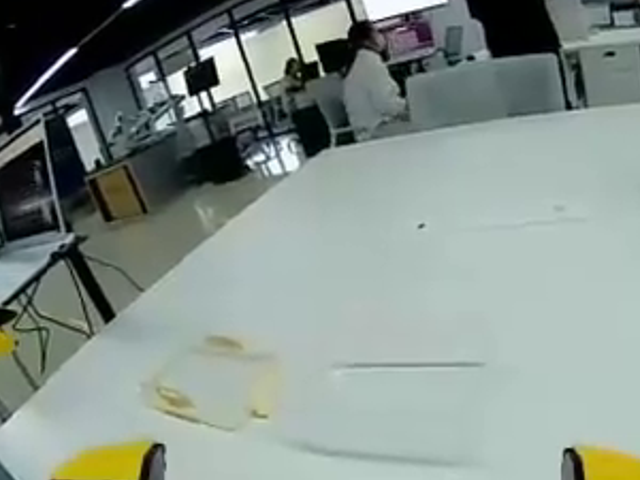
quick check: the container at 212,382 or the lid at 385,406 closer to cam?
The lid is closer.
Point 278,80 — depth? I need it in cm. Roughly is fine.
About 547 cm.
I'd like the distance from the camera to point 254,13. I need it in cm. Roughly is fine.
The depth is 521 cm.
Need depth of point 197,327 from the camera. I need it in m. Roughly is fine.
The depth is 0.62 m.
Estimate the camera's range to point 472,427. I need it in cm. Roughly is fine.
The depth is 32 cm.
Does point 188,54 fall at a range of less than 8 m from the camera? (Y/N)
Y
